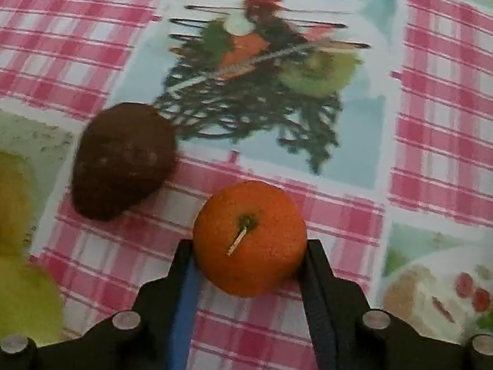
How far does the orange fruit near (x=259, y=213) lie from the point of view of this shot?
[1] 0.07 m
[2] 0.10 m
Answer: [2]
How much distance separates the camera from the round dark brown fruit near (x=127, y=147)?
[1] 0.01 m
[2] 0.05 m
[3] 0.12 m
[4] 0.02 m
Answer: [3]
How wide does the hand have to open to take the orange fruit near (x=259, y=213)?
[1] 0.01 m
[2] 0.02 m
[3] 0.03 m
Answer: [3]
